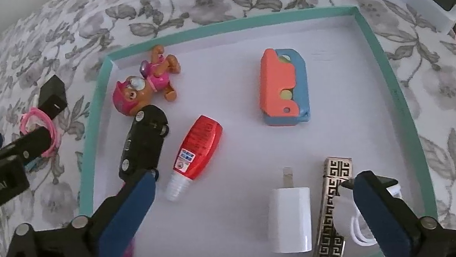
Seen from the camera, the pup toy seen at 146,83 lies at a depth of 213 mm.
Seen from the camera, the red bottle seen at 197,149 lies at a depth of 182 mm.
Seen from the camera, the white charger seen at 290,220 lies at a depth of 131 mm.
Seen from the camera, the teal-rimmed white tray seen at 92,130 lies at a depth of 202 mm.
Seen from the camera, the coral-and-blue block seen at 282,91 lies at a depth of 198 mm.
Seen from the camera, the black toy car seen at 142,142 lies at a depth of 186 mm.
